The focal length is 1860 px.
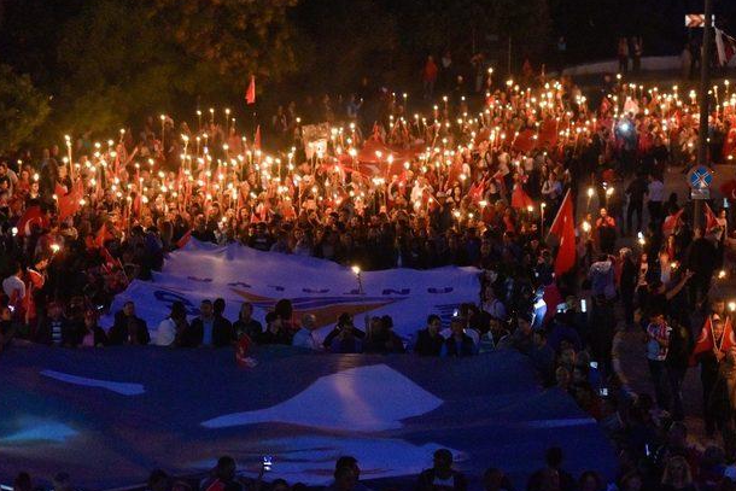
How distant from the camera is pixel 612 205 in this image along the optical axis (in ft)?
92.3

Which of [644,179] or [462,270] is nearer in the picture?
[462,270]

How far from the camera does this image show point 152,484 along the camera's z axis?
12.2 meters

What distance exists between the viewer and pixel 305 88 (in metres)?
43.7

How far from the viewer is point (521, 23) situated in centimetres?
5042

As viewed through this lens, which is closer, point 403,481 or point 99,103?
point 403,481

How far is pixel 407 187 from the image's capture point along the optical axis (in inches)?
1082

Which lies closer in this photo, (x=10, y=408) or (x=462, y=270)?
(x=10, y=408)

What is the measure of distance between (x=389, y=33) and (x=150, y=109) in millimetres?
8397

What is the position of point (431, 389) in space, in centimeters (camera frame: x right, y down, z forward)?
(50, 114, 1474)

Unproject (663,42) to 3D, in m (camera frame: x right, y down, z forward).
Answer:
(9.73, -6.69, 61.43)

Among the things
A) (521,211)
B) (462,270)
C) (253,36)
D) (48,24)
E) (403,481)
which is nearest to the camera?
(403,481)

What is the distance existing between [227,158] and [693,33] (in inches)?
1167

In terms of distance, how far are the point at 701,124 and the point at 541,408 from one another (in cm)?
1163

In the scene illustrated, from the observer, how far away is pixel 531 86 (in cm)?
4604

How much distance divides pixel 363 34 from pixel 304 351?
28.6 meters

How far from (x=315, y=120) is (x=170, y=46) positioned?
5.39 m

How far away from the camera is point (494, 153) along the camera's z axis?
3090cm

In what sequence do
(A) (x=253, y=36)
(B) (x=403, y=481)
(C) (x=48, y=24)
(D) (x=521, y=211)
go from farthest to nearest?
(A) (x=253, y=36) > (C) (x=48, y=24) > (D) (x=521, y=211) > (B) (x=403, y=481)

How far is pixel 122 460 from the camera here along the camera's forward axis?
12.9 m

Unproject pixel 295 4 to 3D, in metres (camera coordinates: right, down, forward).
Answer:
(-1.51, -5.01, 38.65)

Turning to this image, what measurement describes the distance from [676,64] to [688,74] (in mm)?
3717

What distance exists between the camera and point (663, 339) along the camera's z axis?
18242 mm
